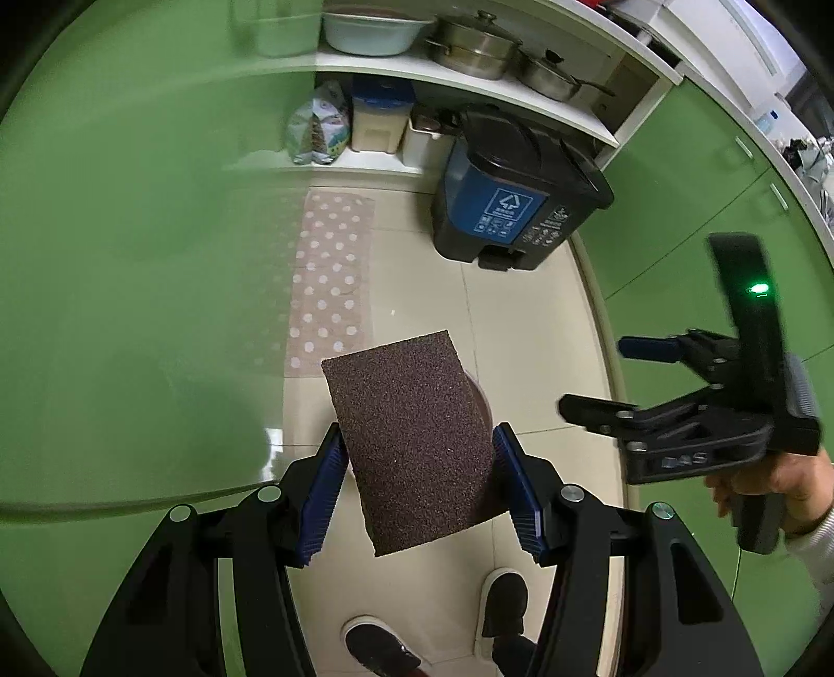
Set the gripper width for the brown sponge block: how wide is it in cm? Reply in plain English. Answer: Around 4.7 cm across.
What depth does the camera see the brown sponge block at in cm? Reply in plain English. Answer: The depth is 10.4 cm.
